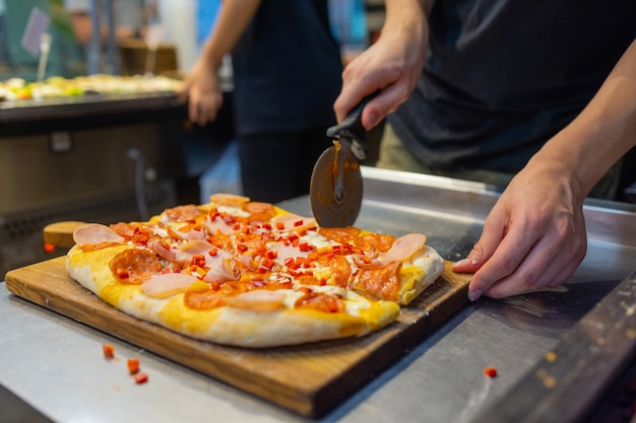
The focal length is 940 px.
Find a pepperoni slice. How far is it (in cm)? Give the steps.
Pixel: (135, 266)
Edge pixels: (110, 267), (161, 264)
Apparent size = √((161 − 110)² + (267 − 264)²) = 51 px
True size ≈ 5.3 cm
Depth = focal length × true size / apparent size = 940 × 5.3 / 51 = 97.7 cm
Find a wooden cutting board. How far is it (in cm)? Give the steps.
Pixel: (250, 366)
Edge pixels: (6, 285), (412, 346)
Apparent size = √((412 − 6)² + (346 − 285)²) = 411 px
True size ≈ 37.2 cm
Depth = focal length × true size / apparent size = 940 × 37.2 / 411 = 85.1 cm
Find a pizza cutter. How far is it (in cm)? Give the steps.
Pixel: (340, 172)
Edge pixels: (328, 226), (366, 96)
Apparent size = √((366 − 328)² + (226 − 96)²) = 135 px
True size ≈ 16.7 cm
Depth = focal length × true size / apparent size = 940 × 16.7 / 135 = 116.3 cm
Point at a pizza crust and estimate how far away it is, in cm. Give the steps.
Pixel: (240, 307)
Edge pixels: (66, 265), (432, 283)
Apparent size = √((432 − 66)² + (283 − 265)²) = 366 px
True size ≈ 35.6 cm
Depth = focal length × true size / apparent size = 940 × 35.6 / 366 = 91.4 cm
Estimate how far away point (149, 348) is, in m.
0.882
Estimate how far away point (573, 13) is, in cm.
121.7
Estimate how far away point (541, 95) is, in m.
1.290
